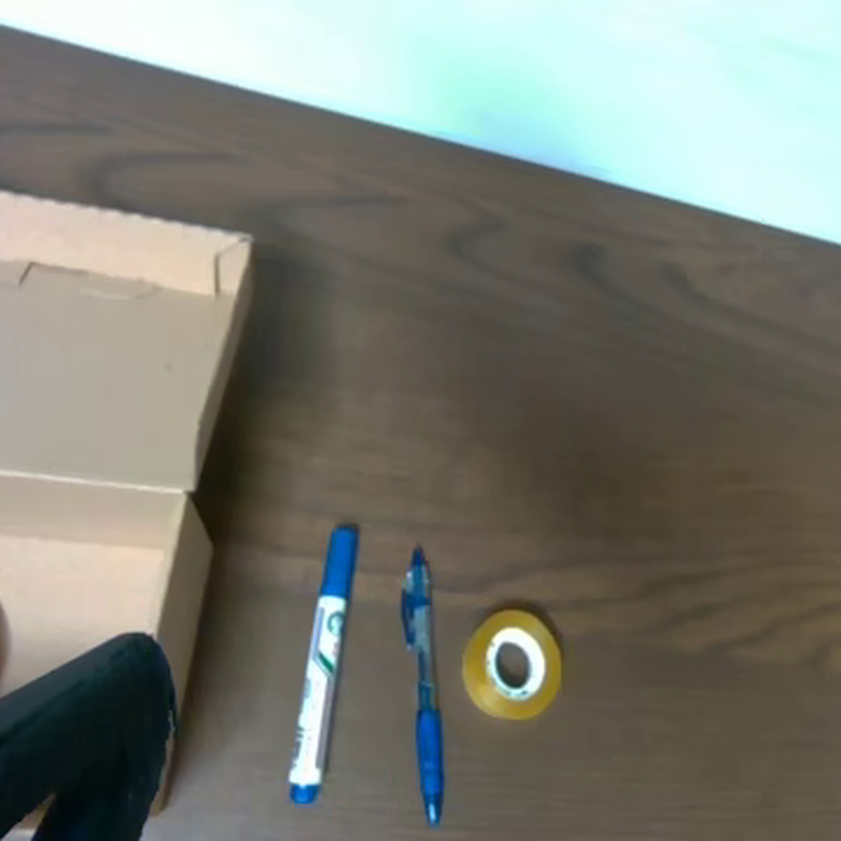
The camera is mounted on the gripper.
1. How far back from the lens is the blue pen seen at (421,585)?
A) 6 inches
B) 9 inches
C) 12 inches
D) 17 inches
D
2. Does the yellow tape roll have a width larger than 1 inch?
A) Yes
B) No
A
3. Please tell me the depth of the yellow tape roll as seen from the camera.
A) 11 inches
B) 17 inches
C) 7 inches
B
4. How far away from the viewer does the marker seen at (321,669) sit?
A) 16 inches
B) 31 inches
A
